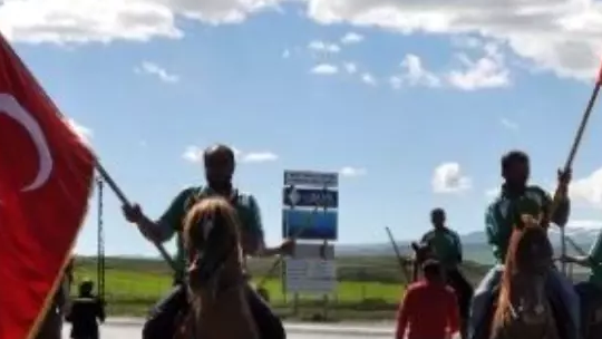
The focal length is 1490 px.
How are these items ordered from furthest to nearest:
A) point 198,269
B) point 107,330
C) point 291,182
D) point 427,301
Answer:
point 291,182
point 107,330
point 427,301
point 198,269

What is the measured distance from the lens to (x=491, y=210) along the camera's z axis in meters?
13.2

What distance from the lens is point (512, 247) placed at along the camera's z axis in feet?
37.4

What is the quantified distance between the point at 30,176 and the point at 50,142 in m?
0.32

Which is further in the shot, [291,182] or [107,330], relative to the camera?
[291,182]

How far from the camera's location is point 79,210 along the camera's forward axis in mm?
11756

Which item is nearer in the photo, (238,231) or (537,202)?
(238,231)

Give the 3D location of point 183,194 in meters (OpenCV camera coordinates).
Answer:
(-0.93, 0.20, 11.81)

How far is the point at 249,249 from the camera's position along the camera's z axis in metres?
11.1

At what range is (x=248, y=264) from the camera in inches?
429

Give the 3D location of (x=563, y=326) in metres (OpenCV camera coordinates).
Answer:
(2.21, 1.32, 12.43)

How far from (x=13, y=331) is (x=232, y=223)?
2.80m

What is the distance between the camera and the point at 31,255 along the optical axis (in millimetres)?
11663

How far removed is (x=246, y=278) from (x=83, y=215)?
209 centimetres

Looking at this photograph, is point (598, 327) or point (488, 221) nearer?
point (488, 221)

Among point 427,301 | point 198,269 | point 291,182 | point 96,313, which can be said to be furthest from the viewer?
point 291,182

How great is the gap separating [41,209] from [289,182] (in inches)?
2436

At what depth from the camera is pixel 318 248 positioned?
7447 centimetres

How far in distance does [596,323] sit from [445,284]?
11.3ft

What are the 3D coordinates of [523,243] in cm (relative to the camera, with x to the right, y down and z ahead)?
(170, 57, 1128)

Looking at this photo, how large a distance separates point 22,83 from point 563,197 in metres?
4.54

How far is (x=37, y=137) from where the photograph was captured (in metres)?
11.9

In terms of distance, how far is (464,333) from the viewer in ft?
55.0
